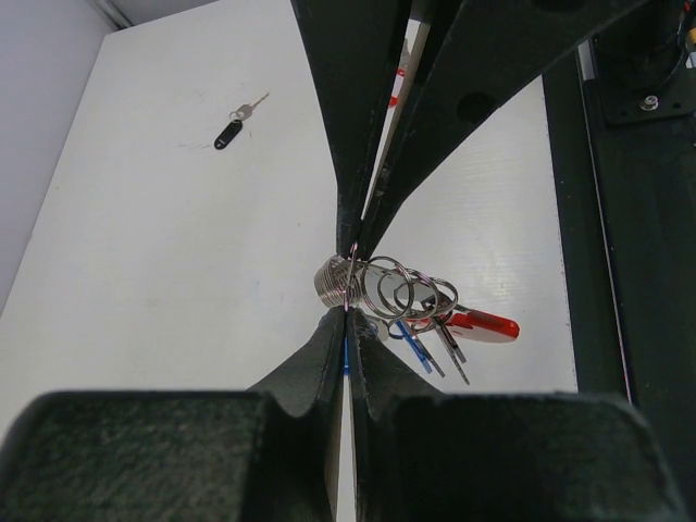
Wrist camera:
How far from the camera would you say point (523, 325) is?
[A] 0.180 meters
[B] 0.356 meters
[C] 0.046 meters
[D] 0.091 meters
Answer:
[B] 0.356 meters
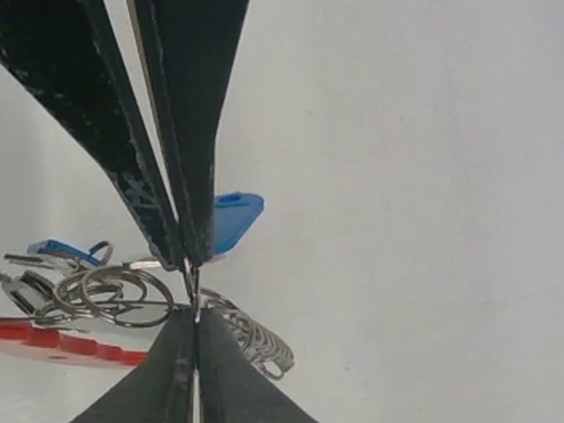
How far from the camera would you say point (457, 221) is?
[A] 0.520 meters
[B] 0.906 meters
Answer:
[A] 0.520 meters
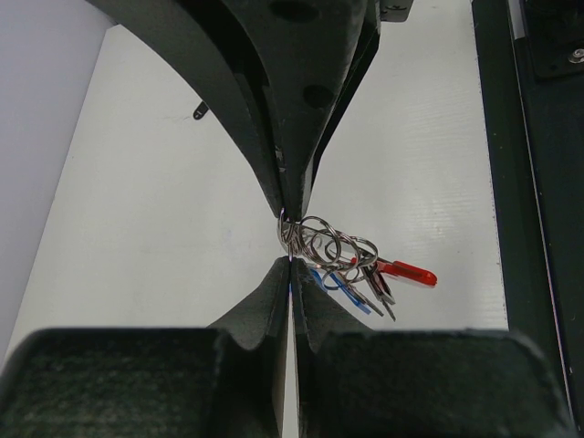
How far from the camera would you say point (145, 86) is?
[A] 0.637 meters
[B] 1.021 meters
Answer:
[A] 0.637 meters
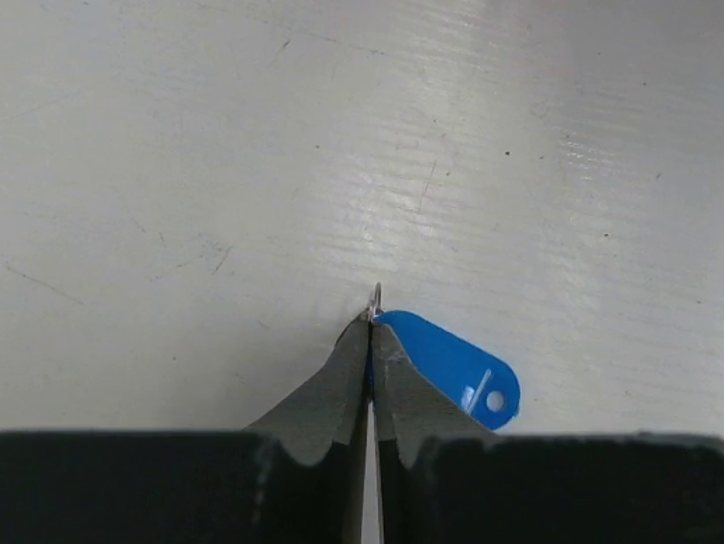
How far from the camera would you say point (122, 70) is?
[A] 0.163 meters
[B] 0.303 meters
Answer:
[A] 0.163 meters
